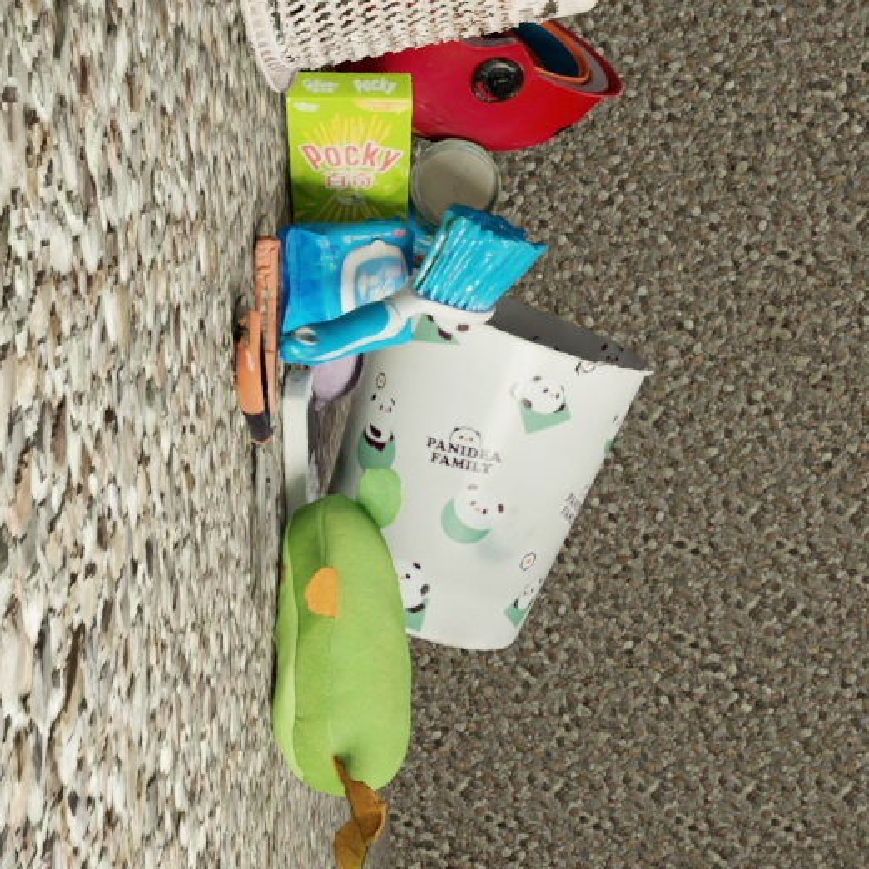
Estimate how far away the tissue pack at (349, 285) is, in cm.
105.1
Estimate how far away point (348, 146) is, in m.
1.069
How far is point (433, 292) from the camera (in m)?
0.968
